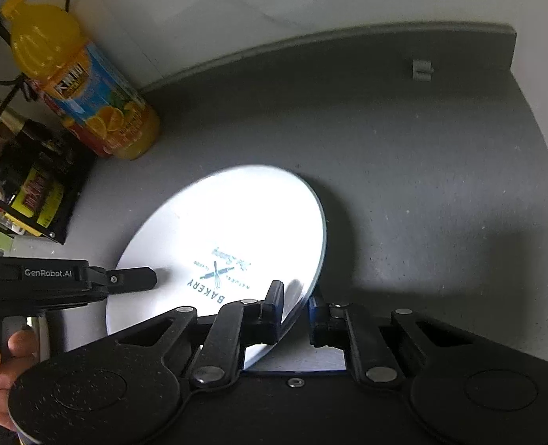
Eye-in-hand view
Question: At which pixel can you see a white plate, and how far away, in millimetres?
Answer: [225, 233], 197 mm

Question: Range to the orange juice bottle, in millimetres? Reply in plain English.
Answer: The depth is 246 mm.

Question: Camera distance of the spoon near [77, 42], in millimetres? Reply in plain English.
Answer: I can't answer that: there isn't a spoon in the photo.

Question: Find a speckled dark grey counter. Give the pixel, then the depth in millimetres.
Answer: [426, 179], 190 mm

